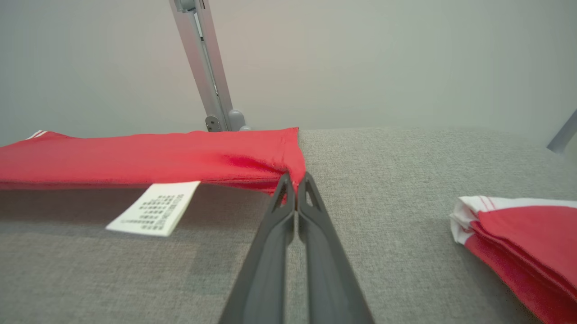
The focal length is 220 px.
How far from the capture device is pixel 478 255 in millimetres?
119

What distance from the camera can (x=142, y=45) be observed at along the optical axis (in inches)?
18.83

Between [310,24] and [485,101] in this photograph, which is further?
[485,101]

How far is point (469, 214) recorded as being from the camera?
0.129 meters

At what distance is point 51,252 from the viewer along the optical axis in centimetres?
14.5

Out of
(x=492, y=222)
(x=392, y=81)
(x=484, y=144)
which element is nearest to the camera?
(x=492, y=222)

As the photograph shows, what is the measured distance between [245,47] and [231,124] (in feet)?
0.659

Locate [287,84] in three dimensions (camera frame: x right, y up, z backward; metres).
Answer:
(-0.002, 0.187, -0.540)

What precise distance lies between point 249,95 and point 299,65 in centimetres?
14.6

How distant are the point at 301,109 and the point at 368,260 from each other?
0.486 m

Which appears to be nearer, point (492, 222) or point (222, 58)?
point (492, 222)

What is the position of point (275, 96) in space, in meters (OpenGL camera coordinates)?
(-0.031, 0.166, -0.560)

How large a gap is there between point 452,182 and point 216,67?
511 millimetres

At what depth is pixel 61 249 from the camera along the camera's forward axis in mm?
147

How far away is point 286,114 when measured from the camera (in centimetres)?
59.3

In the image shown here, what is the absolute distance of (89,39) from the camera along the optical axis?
47.0 centimetres

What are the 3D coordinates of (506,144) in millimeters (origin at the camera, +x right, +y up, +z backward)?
(250, 20, -244)

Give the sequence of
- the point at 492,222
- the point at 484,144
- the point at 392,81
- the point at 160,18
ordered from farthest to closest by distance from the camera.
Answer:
1. the point at 392,81
2. the point at 160,18
3. the point at 484,144
4. the point at 492,222

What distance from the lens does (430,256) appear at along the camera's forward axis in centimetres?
13.8

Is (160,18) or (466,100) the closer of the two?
(160,18)

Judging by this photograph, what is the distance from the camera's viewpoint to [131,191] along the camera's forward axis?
0.190m

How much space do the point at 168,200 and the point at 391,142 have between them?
22.5 centimetres

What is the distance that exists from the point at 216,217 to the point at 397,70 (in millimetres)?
528
